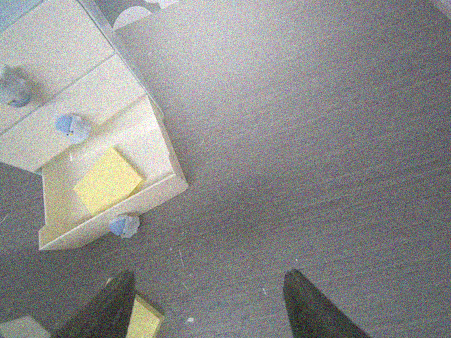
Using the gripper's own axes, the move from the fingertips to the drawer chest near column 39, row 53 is 0.139 m to the left, 0.099 m up and 0.109 m forward.
